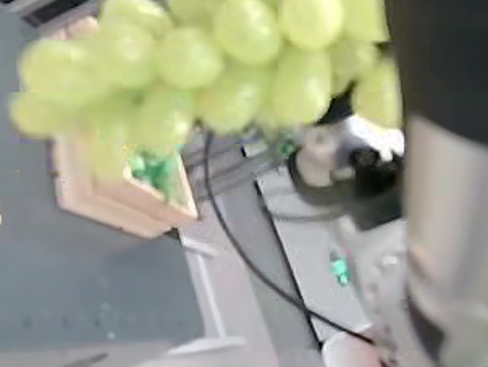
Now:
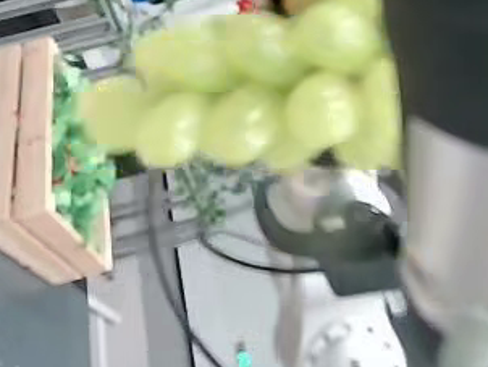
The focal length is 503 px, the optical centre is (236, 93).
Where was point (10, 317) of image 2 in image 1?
[115, 278]
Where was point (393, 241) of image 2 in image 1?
hidden
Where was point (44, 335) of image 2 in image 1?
[150, 287]
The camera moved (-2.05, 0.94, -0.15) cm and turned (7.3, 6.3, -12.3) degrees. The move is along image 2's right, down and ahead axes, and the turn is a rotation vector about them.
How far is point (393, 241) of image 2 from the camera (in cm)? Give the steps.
In image 1: hidden, so can't triangulate
Depth by eye ≈ 21.8 cm
